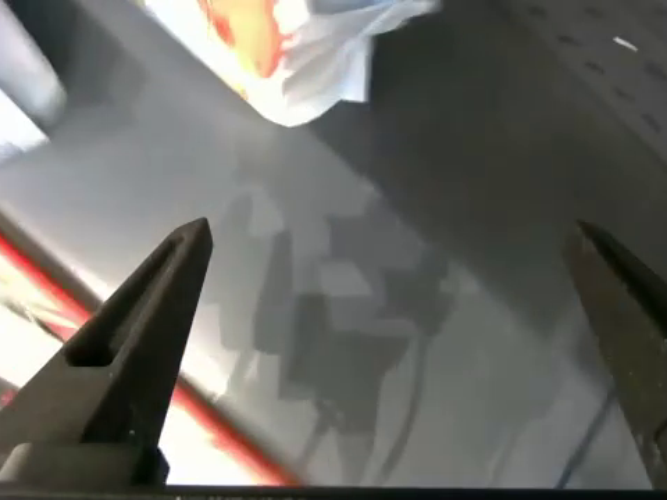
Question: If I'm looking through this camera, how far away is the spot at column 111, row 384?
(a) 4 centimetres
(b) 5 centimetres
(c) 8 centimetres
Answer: c

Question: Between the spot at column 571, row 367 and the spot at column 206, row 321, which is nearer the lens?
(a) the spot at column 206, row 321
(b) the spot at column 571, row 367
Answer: a

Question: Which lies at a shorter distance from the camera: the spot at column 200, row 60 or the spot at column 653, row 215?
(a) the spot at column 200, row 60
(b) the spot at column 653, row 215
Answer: a

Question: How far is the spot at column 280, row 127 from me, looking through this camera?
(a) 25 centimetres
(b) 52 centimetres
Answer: a

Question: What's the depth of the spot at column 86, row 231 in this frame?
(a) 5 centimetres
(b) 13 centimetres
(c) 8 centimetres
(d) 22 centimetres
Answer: d

